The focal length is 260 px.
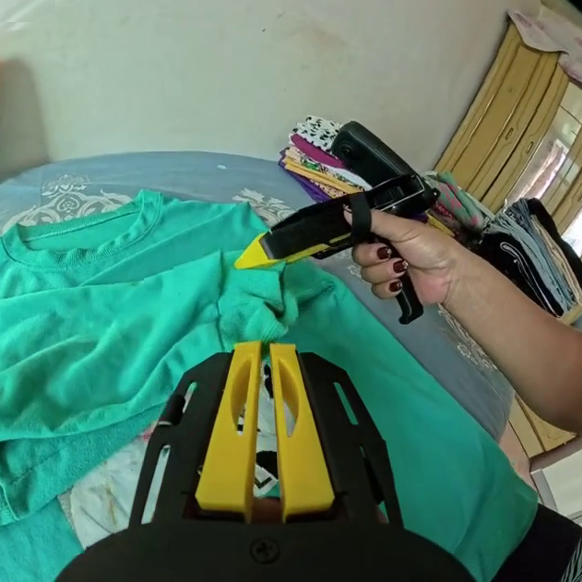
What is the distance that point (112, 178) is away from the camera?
44.2cm

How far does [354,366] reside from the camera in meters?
0.289

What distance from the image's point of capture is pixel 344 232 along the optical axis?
0.196 m

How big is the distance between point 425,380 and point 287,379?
29.2cm

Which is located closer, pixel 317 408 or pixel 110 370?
pixel 317 408

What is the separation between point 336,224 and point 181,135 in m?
0.684

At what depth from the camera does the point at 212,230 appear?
0.395 metres

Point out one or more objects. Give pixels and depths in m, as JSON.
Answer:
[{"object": "bed", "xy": [409, 338], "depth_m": 0.395}, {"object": "blue green long sleeve", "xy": [50, 338], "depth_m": 0.173}]

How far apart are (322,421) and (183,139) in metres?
0.812

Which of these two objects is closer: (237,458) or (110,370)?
(237,458)

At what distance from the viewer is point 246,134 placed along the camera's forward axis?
751 mm

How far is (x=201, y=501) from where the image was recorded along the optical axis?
0.048 m

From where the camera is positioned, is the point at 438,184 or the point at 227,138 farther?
the point at 438,184

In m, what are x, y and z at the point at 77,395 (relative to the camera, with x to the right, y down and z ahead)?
(-0.166, 0.072, 0.146)

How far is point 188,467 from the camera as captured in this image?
0.057 metres

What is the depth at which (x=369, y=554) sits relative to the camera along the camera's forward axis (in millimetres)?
34

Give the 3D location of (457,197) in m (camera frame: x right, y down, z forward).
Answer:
(0.745, -0.456, 1.035)

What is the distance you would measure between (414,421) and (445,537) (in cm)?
14.2
